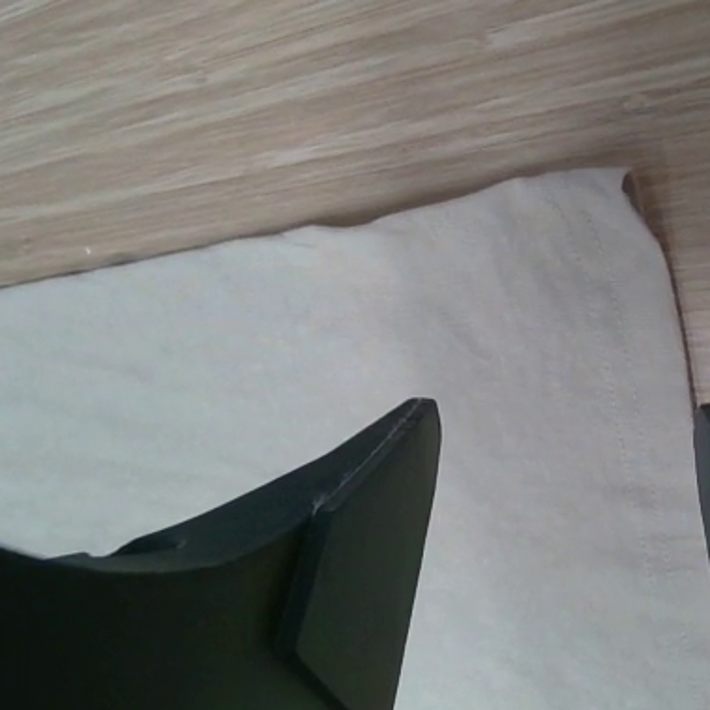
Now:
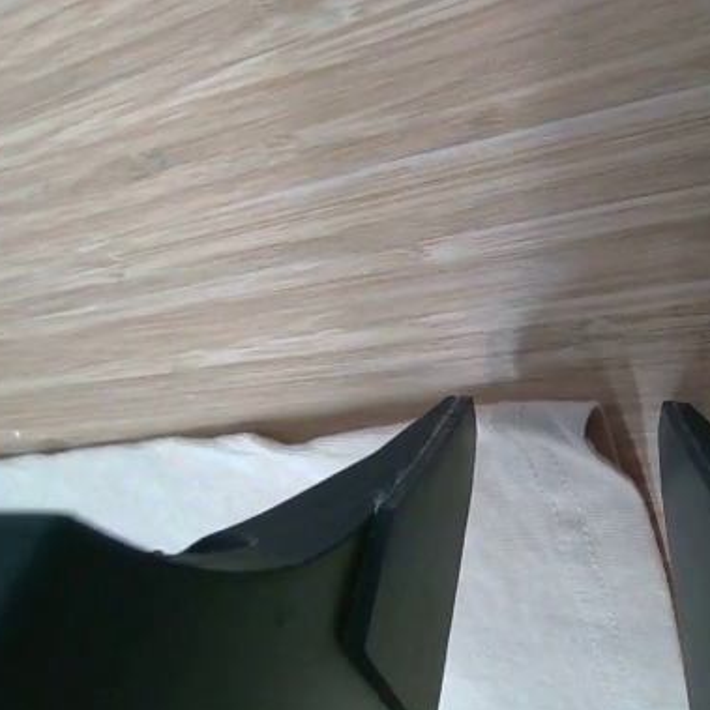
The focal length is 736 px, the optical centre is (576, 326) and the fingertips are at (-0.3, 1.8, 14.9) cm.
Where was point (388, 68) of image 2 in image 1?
out of view
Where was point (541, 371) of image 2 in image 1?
[584, 148]
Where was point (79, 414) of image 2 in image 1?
[151, 225]
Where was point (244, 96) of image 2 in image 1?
out of view
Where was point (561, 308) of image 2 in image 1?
[604, 86]
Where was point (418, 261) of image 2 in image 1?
[481, 49]
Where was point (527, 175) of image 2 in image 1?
out of view
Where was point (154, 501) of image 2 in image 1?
[216, 305]
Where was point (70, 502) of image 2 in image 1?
[133, 315]
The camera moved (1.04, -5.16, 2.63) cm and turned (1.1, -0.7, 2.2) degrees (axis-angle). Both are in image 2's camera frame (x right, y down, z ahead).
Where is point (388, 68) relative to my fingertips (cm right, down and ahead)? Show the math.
Same point in image 1: out of view, so can't triangulate
Depth ≈ 14.6 cm
Right of the camera = (x − centre x) × depth ÷ focal length = (388 − 576) × 14.6 ÷ 736 = -3.7 cm
Down from the camera = (y − centre y) × depth ÷ focal length = (68 − 326) × 14.6 ÷ 736 = -5.1 cm
From the fingertips = (right, down, depth) − fingertips = (-3.7, -5.1, 14.6) − (-0.3, 1.8, 14.9) = (-3.4, -6.9, -0.3) cm
Is that point where the fingertips would close? no
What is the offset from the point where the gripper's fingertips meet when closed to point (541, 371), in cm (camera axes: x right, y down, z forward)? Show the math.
Same point in image 1: (584, 148)
Lens distortion: small
Without the rotation = (584, 148) rotated by (-1.1, 0.7, -2.2) degrees = (586, 163)
Disparity in y = 163 − 371 = -208 px
Pixels from centre = 163 − 326 = -163 px
Depth = (focal length × move down − pixels from centre × move ahead) ÷ disparity = (736 × (-5.16) − (-163) × 2.63) ÷ (-208) = (-3797.76 − (-428.69)) ÷ (-208) = -3369.07 ÷ (-208) = 16.2 cm
Right of the camera = (x − centre x) × depth ÷ focal length = (541 − 576) × 16.2 ÷ 736 = -0.8 cm
Down from the camera = (y − centre y) × depth ÷ focal length = (371 − 326) × 16.2 ÷ 736 = 1.0 cm
From the fingertips = (right, down, depth) − fingertips = (-0.8, 1.0, 16.2) − (-0.3, 1.8, 14.9) = (-0.5, -0.8, 1.3) cm
Is that point where the fingertips would close? maybe
